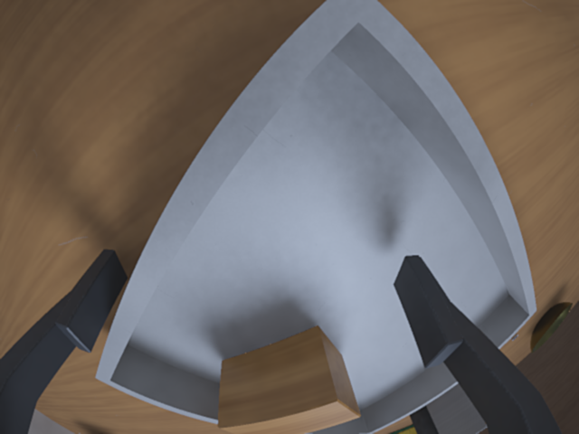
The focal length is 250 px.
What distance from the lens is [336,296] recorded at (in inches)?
4.13

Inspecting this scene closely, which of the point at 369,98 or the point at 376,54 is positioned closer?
the point at 376,54

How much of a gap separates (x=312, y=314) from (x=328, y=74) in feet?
0.32

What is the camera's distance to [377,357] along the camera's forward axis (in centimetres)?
13.5

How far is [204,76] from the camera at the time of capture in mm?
65

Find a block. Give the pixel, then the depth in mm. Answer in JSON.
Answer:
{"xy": [287, 388], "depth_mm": 89}

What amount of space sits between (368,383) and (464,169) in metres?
0.17

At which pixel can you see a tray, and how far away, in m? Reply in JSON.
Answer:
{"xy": [324, 227], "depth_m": 0.089}

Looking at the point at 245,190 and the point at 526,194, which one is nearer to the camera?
the point at 245,190

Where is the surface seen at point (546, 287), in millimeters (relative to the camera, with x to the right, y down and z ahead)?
(285, 79, 162)

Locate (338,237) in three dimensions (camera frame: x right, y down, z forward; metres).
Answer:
(0.018, 0.008, 0.092)

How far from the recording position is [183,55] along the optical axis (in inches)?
2.41

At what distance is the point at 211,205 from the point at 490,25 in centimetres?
14.2

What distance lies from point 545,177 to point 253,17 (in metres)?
0.18

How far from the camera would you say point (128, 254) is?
88 millimetres

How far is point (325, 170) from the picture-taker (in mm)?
80

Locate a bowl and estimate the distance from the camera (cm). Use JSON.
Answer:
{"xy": [546, 322], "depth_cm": 17.9}

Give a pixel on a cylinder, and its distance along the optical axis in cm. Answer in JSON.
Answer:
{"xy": [423, 421], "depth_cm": 18.6}

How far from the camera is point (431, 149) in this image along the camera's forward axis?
0.245 ft

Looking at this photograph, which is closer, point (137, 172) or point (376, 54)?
point (376, 54)

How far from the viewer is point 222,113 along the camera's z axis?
7.1cm
